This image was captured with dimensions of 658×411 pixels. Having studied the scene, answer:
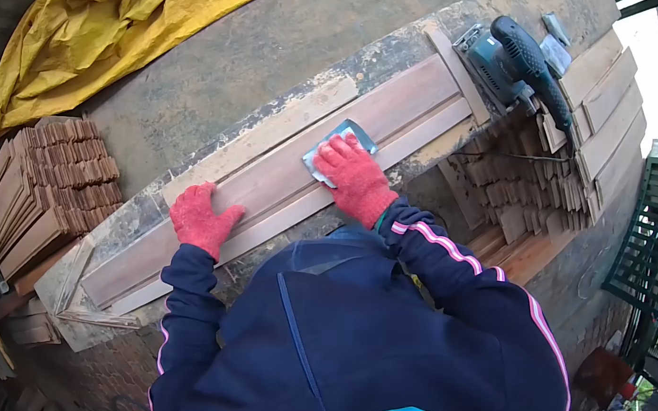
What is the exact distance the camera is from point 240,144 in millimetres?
511

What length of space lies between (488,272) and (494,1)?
0.598 metres

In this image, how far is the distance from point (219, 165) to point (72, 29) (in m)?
1.174

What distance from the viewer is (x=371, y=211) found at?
0.461 metres

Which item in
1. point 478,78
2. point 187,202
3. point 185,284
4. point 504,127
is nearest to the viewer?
point 185,284

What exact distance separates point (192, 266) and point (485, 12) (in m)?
0.771

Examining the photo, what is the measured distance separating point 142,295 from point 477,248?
134.0 cm

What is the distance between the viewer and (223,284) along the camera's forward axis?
56.2 cm

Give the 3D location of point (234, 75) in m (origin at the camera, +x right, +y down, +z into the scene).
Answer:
(-0.411, -0.566, 1.140)

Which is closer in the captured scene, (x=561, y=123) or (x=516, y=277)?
(x=561, y=123)

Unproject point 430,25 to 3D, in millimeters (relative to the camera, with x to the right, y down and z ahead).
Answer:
(214, -354, 484)

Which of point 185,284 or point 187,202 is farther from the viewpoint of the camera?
point 187,202

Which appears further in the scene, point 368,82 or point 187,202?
point 368,82

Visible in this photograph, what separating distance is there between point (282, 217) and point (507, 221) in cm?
97.4

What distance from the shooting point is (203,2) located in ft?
3.440

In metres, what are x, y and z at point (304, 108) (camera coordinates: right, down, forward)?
(-0.043, -0.173, 0.501)

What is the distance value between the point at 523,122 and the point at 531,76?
14.45 inches

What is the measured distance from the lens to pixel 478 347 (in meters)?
0.187

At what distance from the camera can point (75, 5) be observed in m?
0.677

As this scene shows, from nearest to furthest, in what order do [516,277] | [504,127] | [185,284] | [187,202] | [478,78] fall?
[185,284] → [187,202] → [478,78] → [504,127] → [516,277]

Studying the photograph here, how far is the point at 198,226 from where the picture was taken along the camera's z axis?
0.443m

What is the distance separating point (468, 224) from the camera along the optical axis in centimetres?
135.3

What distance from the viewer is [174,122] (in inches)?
45.85
